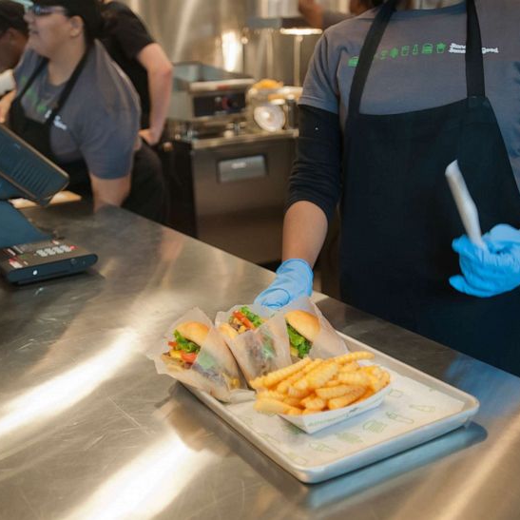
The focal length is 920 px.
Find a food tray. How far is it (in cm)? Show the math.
Position in the image: (360, 432)
Edges: (249, 440), (477, 403)
Apparent size = sqrt((477 - 249)^2 + (440 - 403)^2) = 231 px
Real size: about 27.0 cm
Depth = focal length * real size / apparent size = 920 * 27.0 / 231 = 107.5 cm
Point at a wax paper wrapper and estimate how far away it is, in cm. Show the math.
Position in the image: (205, 364)
Edges: (165, 331), (248, 398)
Apparent size = sqrt((248 - 165)^2 + (398 - 331)^2) = 107 px
Real size: about 13.5 cm
Depth = focal length * real size / apparent size = 920 * 13.5 / 107 = 116.1 cm
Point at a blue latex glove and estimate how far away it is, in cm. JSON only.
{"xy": [503, 258], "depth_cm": 142.4}
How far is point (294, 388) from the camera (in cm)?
108.0
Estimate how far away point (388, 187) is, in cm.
160.6
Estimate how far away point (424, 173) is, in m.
1.577
